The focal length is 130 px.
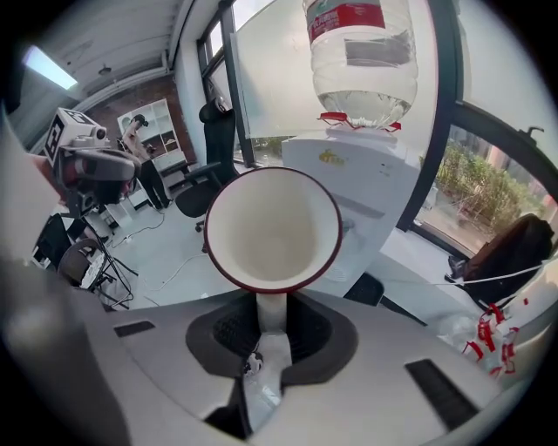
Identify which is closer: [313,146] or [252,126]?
[313,146]

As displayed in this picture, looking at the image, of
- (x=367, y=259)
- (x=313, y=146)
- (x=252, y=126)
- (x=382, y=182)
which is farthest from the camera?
(x=252, y=126)

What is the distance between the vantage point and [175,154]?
2183 millimetres

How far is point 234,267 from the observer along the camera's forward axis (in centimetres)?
8.0

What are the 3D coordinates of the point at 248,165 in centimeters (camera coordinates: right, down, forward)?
(-38.7, -70.3, 157.2)

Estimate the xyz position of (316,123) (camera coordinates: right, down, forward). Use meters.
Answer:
(0.280, -0.713, 0.816)

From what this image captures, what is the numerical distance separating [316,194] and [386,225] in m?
0.224

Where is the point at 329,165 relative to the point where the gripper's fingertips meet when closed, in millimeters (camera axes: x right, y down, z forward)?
(109, -163, 138)

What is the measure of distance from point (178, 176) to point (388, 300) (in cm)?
381.3

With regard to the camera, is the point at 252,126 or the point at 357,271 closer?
the point at 357,271

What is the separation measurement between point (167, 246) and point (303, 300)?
5.609 ft

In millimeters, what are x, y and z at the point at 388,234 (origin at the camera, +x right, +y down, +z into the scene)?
(224, 29, 222)

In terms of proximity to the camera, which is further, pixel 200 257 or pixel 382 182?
pixel 200 257

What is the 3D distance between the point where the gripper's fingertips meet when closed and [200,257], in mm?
1235

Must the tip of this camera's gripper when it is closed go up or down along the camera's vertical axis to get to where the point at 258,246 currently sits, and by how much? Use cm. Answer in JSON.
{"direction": "up", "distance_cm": 3.3}

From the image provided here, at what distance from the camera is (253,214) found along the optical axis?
0.324ft

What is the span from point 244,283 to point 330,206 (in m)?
0.075

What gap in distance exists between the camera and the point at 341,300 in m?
0.071

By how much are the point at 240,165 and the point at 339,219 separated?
1.883m

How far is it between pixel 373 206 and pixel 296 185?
0.206 metres

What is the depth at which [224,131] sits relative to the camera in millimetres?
856

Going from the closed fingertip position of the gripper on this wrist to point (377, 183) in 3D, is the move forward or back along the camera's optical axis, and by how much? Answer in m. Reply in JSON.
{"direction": "forward", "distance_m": 0.085}

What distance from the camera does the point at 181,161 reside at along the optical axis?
7.598 feet

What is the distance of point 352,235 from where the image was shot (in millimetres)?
308

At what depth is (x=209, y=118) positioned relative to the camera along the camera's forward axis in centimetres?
85.6

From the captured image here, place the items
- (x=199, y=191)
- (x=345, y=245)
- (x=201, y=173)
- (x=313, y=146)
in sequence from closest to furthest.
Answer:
(x=313, y=146) → (x=345, y=245) → (x=201, y=173) → (x=199, y=191)

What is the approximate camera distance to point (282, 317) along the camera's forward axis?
87 millimetres
